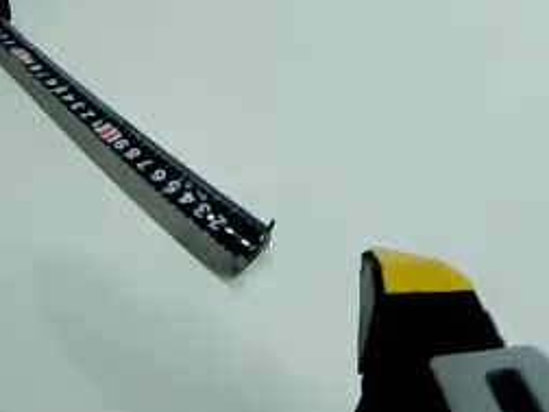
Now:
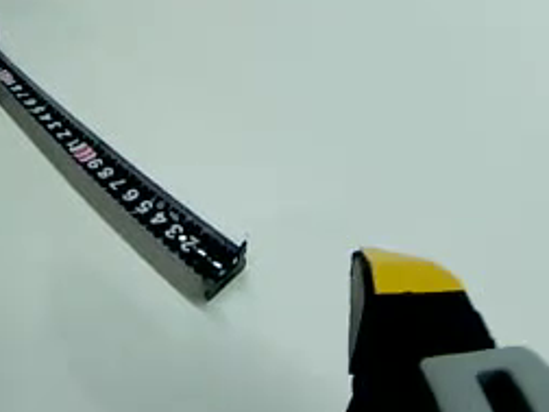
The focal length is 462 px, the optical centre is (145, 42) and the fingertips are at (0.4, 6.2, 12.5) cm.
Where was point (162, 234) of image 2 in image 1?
[191, 213]
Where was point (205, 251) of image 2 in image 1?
[233, 229]
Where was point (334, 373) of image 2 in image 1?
[341, 373]
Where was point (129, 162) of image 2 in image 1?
[156, 143]
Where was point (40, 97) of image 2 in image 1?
[61, 77]
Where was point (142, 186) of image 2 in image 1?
[169, 166]
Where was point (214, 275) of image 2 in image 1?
[243, 251]
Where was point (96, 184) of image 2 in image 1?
[124, 164]
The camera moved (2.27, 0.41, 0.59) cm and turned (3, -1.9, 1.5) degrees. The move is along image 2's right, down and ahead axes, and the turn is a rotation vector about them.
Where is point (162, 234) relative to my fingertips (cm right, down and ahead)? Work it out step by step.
In image 1: (191, 213)
Lens distortion: large, but it mostly cancels out here
With the camera's turn undone = (191, 213) rotated by (-3, 1.9, -1.5) degrees = (213, 240)
Parallax in x = 213 - 162 = 51 px
Pixels from centre = 213 - 145 = 68 px
Depth = (focal length * move right - pixels from centre * move ahead) / parallax = (462 * 2.27 - 68 * 0.59) / 51 = (1048.74 - 40.12) / 51 = 1008.62 / 51 = 19.8 cm
Right of the camera ~ 0.8 cm
Down from the camera ~ 8.8 cm
From the fingertips = (right, down, depth) - fingertips = (0.8, 8.8, 19.8) - (0.4, 6.2, 12.5) = (0.4, 2.6, 7.3) cm
Between the fingers? no
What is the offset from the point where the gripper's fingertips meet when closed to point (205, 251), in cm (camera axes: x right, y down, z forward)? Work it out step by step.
In image 1: (233, 229)
Lens distortion: large, but it mostly cancels out here
With the camera's turn undone = (233, 229) rotated by (-3, 1.9, -1.5) degrees = (257, 257)
Parallax in x = 257 - 205 = 52 px
Pixels from centre = 257 - 145 = 112 px
Depth = (focal length * move right - pixels from centre * move ahead) / parallax = (462 * 2.27 - 112 * 0.59) / 52 = (1048.74 - 66.08) / 52 = 982.66 / 52 = 18.9 cm
Right of the camera ~ 2.7 cm
Down from the camera ~ 9.3 cm
From the fingertips = (right, down, depth) - fingertips = (2.7, 9.3, 18.9) - (0.4, 6.2, 12.5) = (2.3, 3.1, 6.4) cm
Between the fingers? no
